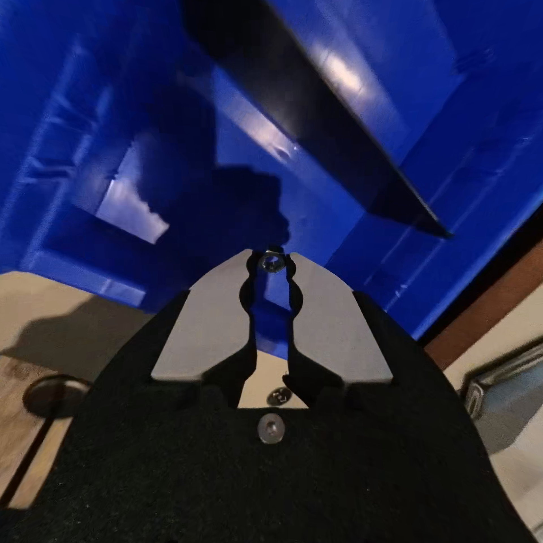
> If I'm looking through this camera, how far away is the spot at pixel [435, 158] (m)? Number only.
0.183
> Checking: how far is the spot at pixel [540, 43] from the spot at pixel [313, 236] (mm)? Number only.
190
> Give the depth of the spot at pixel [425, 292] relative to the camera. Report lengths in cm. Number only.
15.1
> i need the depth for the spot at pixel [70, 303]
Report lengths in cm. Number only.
17.3
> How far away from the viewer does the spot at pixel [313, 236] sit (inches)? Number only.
8.3
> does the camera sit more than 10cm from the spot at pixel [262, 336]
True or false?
True
